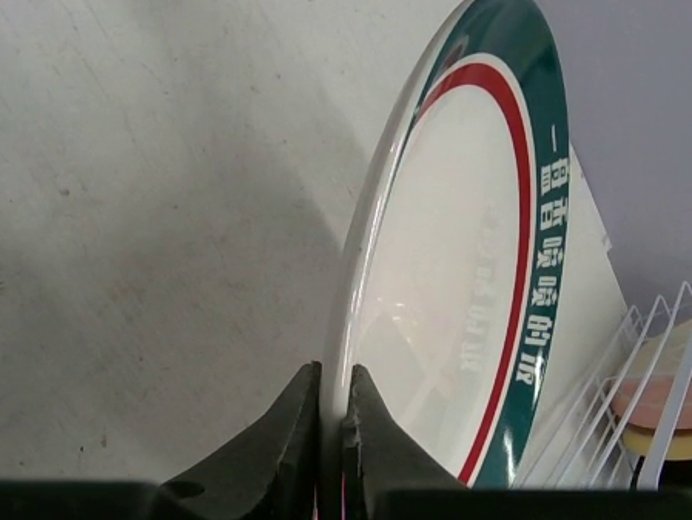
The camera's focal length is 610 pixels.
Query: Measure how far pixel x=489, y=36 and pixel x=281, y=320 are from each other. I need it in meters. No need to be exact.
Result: 0.17 metres
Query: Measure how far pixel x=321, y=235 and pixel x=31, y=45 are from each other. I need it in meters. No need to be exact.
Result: 0.15 metres
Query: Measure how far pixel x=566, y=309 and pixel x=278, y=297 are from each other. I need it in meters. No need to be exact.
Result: 0.32 metres
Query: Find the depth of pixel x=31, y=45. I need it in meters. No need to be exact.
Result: 0.24 metres
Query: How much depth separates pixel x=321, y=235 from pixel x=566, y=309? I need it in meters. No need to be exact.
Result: 0.19 metres
